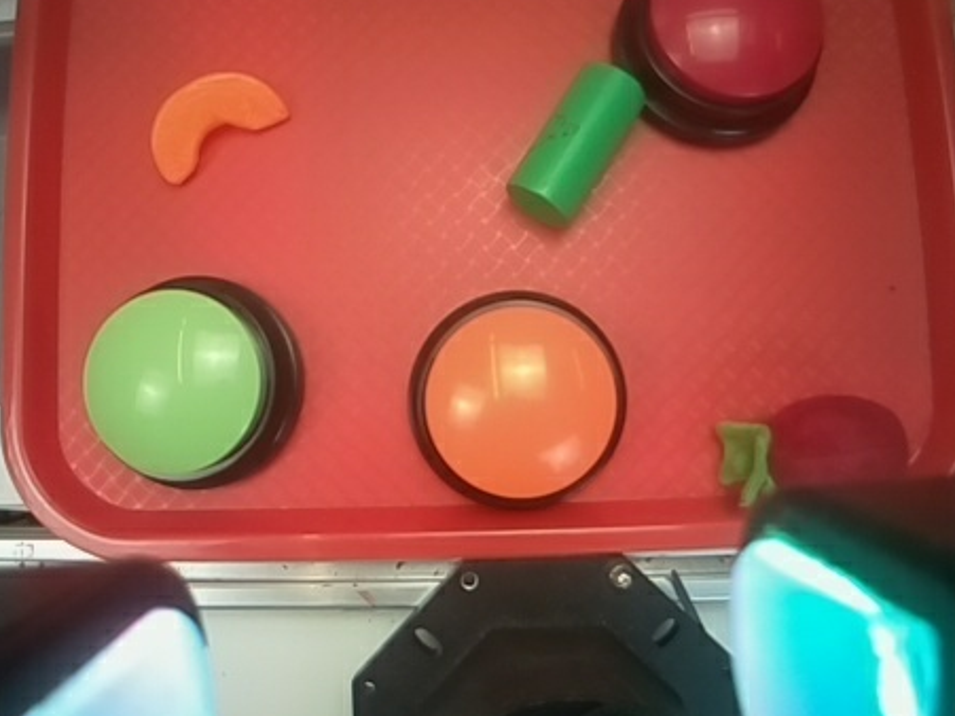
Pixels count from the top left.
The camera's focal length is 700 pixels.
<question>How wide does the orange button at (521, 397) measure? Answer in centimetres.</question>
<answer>8.0 cm</answer>
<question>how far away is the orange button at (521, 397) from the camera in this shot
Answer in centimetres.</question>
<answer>26.0 cm</answer>
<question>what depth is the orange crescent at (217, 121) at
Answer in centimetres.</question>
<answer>29.8 cm</answer>
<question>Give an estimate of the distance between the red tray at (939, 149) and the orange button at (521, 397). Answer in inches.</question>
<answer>8.6 in</answer>
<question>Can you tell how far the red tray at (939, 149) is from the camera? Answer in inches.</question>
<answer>11.6 in</answer>
